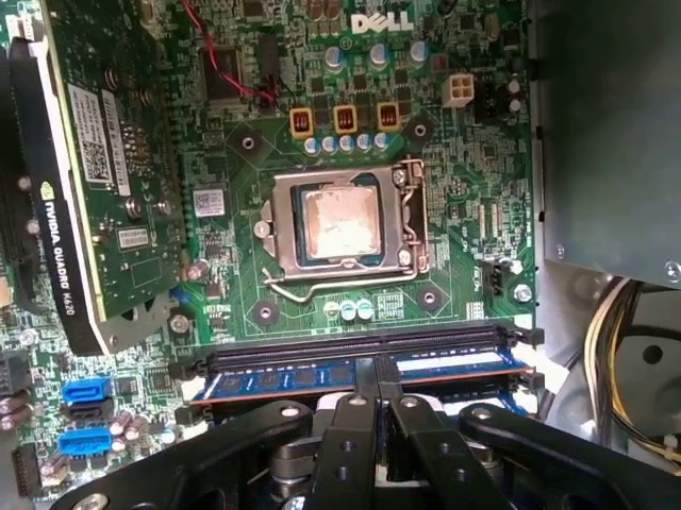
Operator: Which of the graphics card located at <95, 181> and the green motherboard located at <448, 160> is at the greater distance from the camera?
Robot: The green motherboard
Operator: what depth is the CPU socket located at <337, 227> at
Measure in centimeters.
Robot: 18.2 cm
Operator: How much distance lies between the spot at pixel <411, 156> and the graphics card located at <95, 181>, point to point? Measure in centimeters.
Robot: 12.2 cm
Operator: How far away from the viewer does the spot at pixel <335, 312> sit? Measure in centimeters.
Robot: 19.1 cm
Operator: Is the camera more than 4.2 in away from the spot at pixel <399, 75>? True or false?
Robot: True
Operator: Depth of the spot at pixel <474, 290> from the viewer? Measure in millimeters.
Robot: 193 mm
